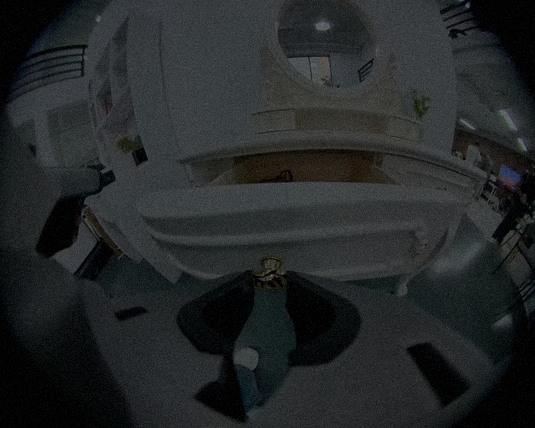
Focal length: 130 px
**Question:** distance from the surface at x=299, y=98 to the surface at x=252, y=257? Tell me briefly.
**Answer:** ~0.639 m

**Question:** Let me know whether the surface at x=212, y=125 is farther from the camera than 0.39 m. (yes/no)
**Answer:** yes

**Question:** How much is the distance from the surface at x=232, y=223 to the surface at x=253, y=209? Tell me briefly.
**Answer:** Somewhere around 0.023 m.

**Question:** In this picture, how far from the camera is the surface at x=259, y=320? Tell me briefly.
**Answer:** Estimated at 0.430 m.

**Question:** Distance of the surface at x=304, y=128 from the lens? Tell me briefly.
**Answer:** Estimated at 0.452 m.

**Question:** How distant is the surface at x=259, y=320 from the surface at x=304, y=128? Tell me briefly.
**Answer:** roughly 0.822 m

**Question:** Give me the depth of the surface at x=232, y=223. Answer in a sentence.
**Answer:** It's 0.105 m away.

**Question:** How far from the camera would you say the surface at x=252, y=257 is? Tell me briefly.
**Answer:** 0.119 m or so.

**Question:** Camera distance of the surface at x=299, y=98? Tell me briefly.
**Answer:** Close to 0.432 m.

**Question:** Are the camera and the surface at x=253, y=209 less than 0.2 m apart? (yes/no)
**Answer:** yes

